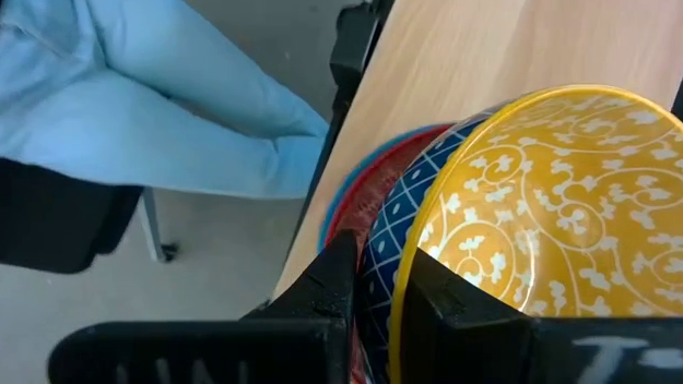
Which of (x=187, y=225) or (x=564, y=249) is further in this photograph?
(x=187, y=225)

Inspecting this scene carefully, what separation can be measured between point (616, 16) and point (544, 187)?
192 mm

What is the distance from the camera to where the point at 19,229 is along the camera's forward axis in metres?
0.571

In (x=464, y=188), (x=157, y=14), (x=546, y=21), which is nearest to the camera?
(x=464, y=188)

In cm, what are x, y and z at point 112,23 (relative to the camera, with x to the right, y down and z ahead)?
(-34.0, -25.0, 52.2)

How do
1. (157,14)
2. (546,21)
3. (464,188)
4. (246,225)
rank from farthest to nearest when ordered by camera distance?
(246,225) → (157,14) → (546,21) → (464,188)

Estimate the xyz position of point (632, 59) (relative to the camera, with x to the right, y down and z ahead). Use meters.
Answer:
(0.192, -0.088, 0.231)

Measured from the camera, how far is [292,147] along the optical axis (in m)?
0.758

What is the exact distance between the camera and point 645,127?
0.102 meters

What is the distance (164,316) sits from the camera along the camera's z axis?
1083 millimetres

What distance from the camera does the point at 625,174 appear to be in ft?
0.378

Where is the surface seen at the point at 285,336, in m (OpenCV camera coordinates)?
(-0.006, 0.014, 0.036)

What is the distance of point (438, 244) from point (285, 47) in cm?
113.2

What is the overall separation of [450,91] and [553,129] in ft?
0.456

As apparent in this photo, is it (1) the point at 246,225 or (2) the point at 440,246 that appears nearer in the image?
(2) the point at 440,246

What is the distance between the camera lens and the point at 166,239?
1.115 m

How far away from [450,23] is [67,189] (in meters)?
0.642

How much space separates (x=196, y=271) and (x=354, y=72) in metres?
1.009

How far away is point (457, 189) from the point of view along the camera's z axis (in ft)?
0.414

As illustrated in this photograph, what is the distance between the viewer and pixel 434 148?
0.096 metres

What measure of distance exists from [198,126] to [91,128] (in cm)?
16.2

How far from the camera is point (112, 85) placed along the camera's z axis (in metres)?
0.534

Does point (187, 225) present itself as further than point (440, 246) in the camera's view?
Yes
